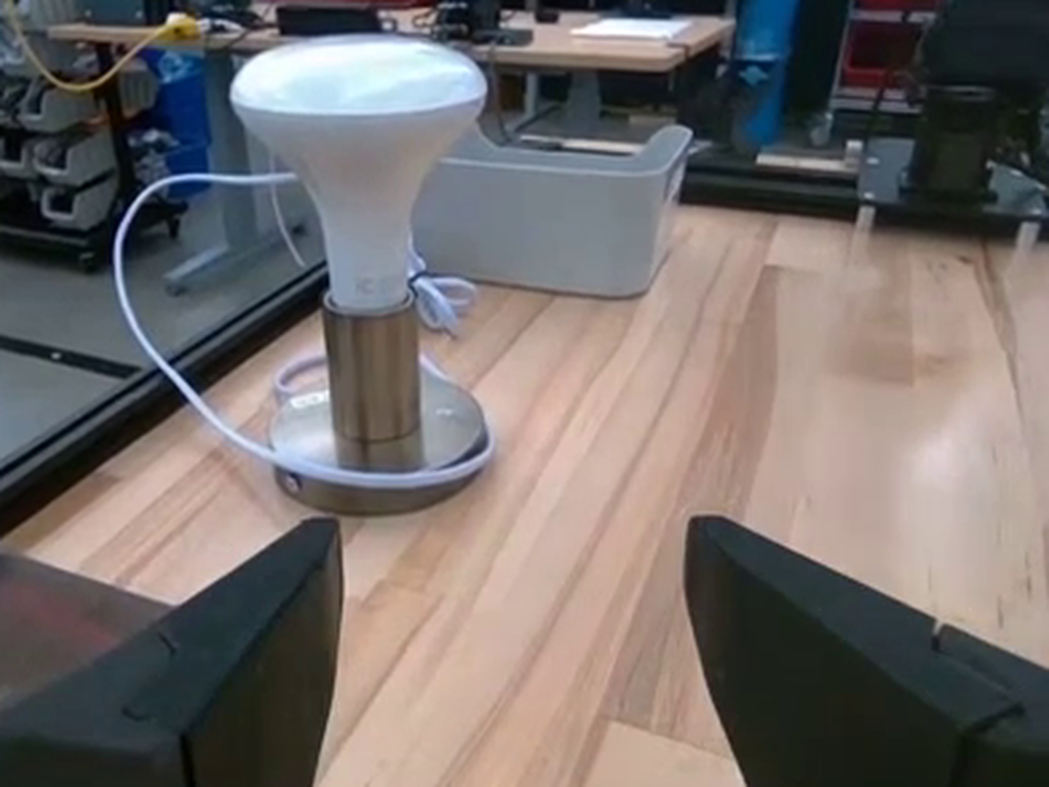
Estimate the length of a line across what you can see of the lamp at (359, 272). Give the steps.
Real size ≈ 18.5 cm
Endpoints: (358, 38), (361, 512)
Apparent size = √((361 - 358)² + (512 - 38)²) = 474 px
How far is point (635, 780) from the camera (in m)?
0.251
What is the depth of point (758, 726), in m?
0.088
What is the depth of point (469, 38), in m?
2.094
